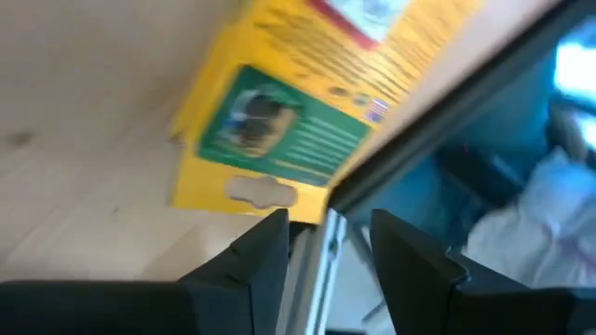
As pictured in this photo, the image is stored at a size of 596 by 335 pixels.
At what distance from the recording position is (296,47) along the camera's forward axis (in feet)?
0.304

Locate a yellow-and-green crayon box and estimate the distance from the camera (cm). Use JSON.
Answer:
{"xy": [298, 102], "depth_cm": 10.6}

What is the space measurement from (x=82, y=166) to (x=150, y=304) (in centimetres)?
8.3

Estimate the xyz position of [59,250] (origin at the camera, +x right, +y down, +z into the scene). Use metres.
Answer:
(-0.093, 0.031, 0.115)

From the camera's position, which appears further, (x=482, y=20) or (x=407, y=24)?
(x=482, y=20)

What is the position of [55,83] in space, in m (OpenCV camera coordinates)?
(-0.065, -0.023, 0.079)

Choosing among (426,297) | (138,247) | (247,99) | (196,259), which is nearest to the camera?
(426,297)

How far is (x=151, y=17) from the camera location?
3.10 inches

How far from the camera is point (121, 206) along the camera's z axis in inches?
4.47

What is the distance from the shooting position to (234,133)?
103mm

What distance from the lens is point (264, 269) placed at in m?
0.067

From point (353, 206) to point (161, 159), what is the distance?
0.342ft

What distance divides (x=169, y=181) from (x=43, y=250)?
0.172 feet

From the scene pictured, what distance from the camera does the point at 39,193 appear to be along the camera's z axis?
0.096 meters

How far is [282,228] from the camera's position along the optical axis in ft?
0.292

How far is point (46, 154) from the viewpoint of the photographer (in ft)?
0.294

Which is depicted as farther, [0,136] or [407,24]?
[407,24]

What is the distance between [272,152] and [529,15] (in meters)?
0.142
